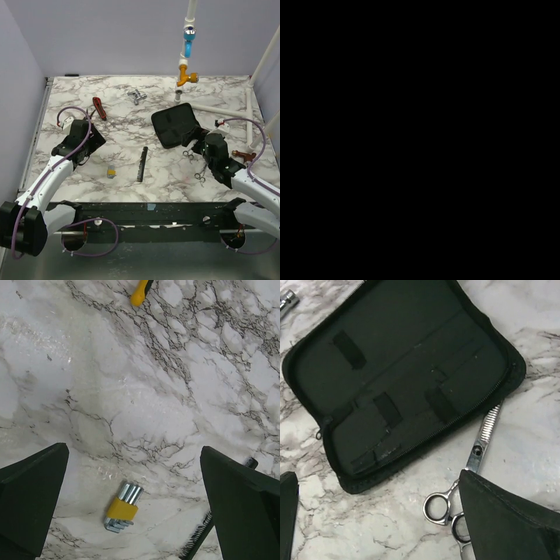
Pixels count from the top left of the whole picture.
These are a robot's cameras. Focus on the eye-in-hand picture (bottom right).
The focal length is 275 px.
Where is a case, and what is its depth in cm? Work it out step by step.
Position in the image: (401, 378)
Endpoints: (314, 418), (480, 310)
Apparent span = √((480 − 314)² + (418 − 310)²) = 198 px
Physical span ≈ 21.0 cm
Depth = focal length × physical span ÷ apparent span = 275 × 21.0 ÷ 198 = 29.2 cm
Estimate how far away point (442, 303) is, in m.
0.280
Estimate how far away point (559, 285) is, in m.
0.243
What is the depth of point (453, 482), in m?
0.247
